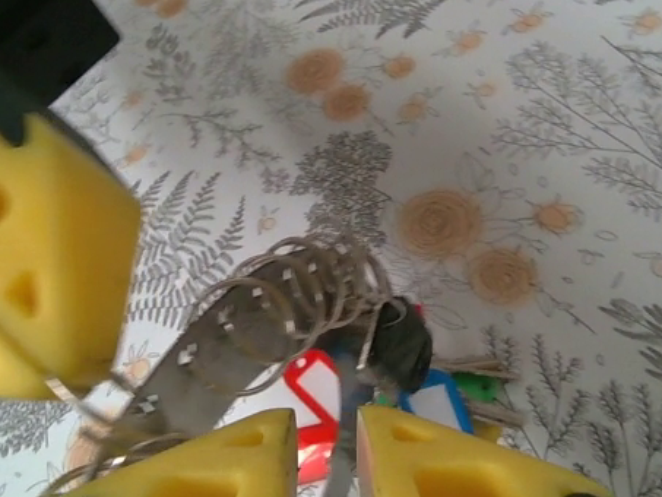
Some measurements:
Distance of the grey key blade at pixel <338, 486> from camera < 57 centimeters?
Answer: yes
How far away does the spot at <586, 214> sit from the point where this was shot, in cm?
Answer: around 26.0 centimeters
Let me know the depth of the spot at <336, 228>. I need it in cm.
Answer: around 29.8 centimeters
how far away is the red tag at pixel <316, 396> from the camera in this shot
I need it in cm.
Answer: around 25.4 centimeters
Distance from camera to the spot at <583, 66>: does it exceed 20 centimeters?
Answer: yes
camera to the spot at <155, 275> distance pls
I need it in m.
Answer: around 0.319 meters
